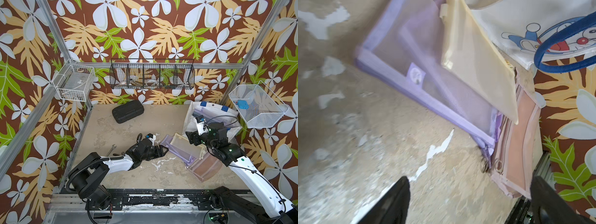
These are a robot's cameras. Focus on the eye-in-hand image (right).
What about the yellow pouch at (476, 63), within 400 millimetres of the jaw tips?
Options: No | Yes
Yes
